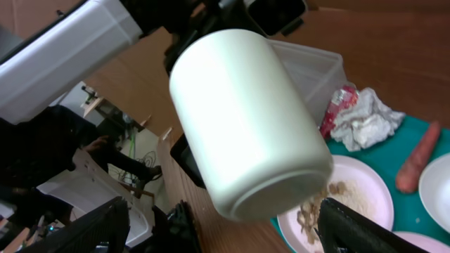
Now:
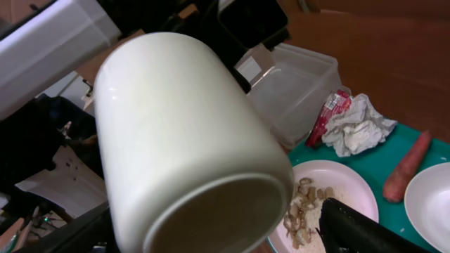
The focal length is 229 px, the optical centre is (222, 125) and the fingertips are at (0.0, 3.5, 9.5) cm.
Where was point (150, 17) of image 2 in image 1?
[168, 15]
